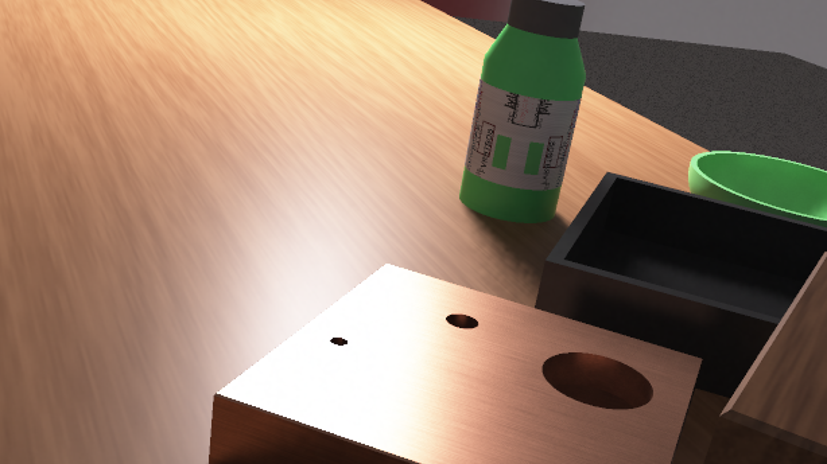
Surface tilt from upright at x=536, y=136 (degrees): 0
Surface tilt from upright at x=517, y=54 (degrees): 26
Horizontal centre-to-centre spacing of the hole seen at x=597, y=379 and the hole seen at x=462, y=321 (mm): 43
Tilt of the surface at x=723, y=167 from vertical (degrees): 14
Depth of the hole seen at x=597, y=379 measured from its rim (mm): 10
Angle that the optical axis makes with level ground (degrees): 20
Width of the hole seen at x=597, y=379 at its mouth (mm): 30
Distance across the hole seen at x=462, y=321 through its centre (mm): 9
